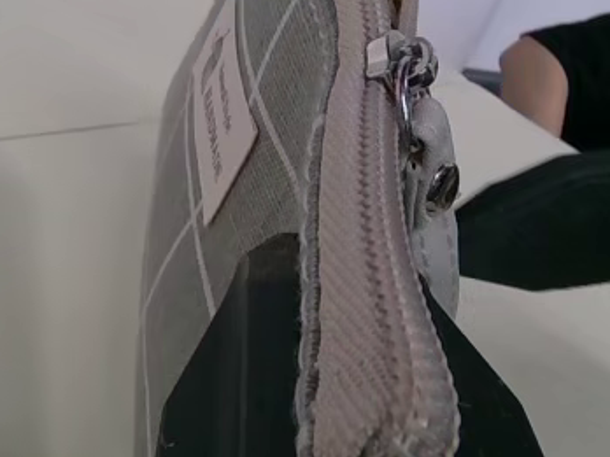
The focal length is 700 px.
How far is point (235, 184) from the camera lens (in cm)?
11.6

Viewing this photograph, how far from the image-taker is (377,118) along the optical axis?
8.2cm

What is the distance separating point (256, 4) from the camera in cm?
12.8

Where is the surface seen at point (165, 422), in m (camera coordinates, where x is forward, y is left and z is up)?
(0.066, 0.013, -0.019)

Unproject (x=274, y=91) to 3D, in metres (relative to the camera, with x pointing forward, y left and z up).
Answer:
(0.112, 0.005, 0.022)

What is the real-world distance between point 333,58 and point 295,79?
0.041ft

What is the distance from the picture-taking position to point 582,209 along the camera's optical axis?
0.472ft

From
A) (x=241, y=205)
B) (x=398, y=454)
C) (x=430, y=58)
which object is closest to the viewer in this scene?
(x=398, y=454)

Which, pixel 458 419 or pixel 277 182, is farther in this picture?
pixel 277 182

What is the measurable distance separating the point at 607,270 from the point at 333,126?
9.9 centimetres

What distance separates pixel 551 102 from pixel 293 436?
2.956 ft

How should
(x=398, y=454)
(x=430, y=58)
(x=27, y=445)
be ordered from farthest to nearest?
(x=27, y=445)
(x=430, y=58)
(x=398, y=454)

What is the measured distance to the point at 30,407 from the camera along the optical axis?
0.177m

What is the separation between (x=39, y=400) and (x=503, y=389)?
0.482 feet

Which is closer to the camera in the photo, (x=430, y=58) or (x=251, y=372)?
(x=251, y=372)

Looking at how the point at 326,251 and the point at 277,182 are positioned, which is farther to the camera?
the point at 277,182

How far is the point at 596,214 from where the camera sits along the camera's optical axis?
146mm

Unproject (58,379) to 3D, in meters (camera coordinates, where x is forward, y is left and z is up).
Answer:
(0.188, 0.068, -0.042)

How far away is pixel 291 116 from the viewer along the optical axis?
105 mm

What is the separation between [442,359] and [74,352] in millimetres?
159

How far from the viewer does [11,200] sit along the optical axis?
0.795 ft

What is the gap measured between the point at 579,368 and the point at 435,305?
271 mm

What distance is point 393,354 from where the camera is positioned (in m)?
0.061
